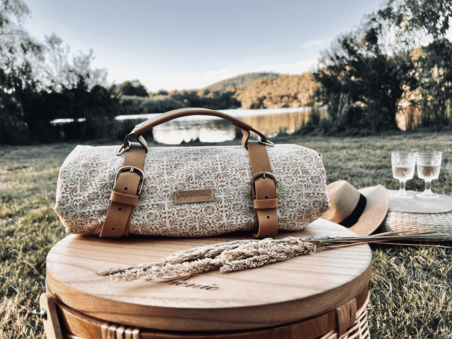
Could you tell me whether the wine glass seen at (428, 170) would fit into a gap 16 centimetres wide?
yes
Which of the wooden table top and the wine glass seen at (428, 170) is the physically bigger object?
Larger one: the wooden table top.
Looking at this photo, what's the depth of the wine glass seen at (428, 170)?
Close to 117.5 centimetres.
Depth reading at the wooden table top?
Approximately 48.1 centimetres.
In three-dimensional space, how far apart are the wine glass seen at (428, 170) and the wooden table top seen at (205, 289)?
It's about 99.1 centimetres.
